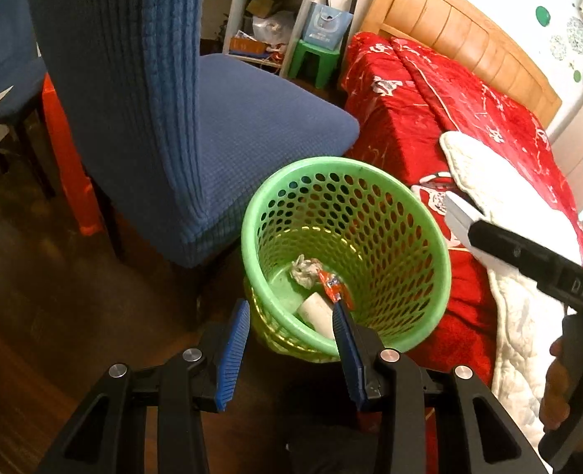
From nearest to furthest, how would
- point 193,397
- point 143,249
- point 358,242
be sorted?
1. point 193,397
2. point 358,242
3. point 143,249

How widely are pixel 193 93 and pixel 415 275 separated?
1.135 ft

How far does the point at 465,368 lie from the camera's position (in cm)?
6.1

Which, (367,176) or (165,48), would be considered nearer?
(165,48)

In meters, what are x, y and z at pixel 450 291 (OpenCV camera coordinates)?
(0.205, 0.069, 0.278)

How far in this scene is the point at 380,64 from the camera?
2.652 ft

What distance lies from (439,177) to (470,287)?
217 mm

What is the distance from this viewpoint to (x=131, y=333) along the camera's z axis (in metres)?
0.535

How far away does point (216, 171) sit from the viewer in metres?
0.296

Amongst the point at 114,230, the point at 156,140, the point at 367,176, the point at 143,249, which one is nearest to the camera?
the point at 156,140

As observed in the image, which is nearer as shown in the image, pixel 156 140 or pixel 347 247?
pixel 156 140

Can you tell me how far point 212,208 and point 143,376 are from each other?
0.222 metres

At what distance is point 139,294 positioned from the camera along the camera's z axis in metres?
0.592

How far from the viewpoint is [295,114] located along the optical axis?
41.2 centimetres

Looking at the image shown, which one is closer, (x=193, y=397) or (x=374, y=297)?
(x=193, y=397)

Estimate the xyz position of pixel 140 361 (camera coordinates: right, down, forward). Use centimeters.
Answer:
(-38.1, 31.2, 50.6)

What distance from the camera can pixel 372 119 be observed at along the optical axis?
0.652 m

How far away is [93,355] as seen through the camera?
0.469 m

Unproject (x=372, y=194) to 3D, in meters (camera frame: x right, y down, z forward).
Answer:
(0.124, -0.066, 0.377)

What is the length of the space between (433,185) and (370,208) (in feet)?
0.431

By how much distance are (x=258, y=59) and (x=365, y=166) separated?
3.966 ft

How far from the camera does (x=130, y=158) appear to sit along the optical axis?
16.5cm

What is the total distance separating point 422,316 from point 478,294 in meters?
0.091
